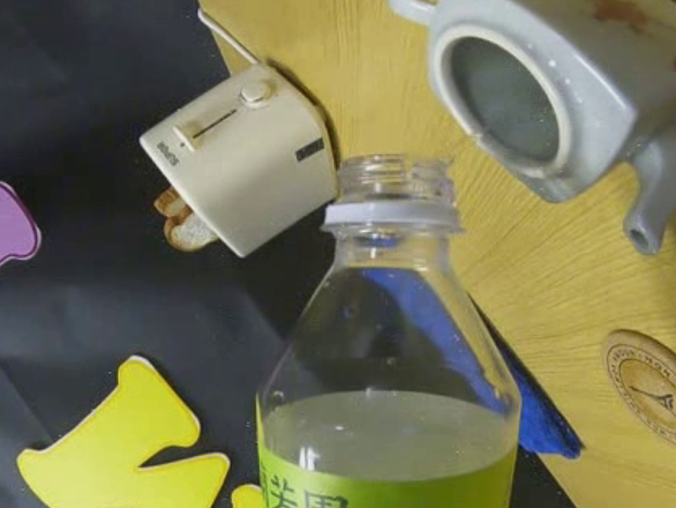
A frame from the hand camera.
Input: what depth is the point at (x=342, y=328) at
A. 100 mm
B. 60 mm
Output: A
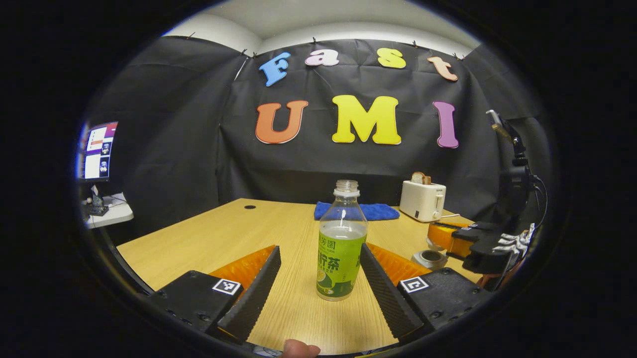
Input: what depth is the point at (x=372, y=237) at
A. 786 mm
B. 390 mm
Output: B
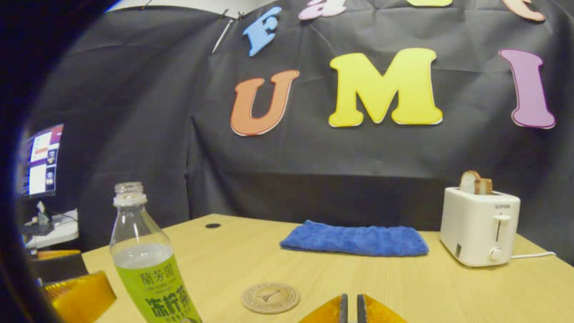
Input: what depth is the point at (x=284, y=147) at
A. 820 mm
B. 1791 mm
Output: A
